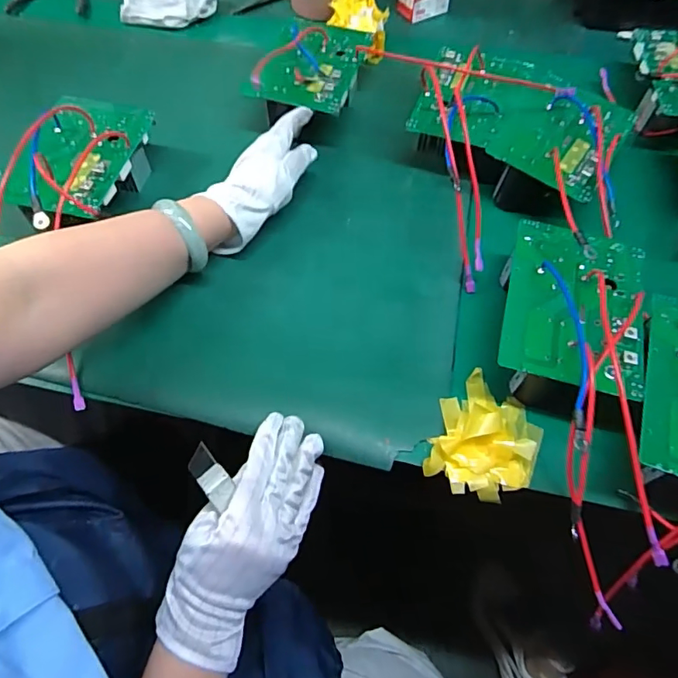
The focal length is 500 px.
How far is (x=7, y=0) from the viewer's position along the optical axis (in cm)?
71.1

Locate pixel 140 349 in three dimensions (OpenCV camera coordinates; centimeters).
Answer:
(-17.7, 0.9, 44.7)

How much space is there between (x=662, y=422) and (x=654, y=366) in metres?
0.05

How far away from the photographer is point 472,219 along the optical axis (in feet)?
1.56

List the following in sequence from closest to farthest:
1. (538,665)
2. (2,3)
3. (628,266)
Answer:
1. (628,266)
2. (2,3)
3. (538,665)

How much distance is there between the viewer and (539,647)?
800 millimetres

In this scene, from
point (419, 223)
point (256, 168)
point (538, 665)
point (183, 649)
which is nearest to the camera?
point (183, 649)

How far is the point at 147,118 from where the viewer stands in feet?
1.73

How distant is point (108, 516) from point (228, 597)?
0.626 feet

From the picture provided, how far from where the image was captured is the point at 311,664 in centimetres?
47.7

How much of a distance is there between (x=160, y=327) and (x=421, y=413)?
248mm

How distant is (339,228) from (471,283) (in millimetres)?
148

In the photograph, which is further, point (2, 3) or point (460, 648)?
point (460, 648)

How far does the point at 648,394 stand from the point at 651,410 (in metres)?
0.01

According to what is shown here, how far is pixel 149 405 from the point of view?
42.1 centimetres

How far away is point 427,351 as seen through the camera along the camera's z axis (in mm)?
453

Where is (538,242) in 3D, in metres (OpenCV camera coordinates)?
(0.179, -0.087, 0.449)

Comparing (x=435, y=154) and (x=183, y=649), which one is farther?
(x=435, y=154)

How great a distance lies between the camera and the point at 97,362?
0.44 meters

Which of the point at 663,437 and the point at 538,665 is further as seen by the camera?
the point at 538,665

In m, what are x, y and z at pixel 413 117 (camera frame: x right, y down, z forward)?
(0.079, -0.234, 0.531)

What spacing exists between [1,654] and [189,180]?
1.452 feet

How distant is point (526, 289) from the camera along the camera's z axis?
42.2cm
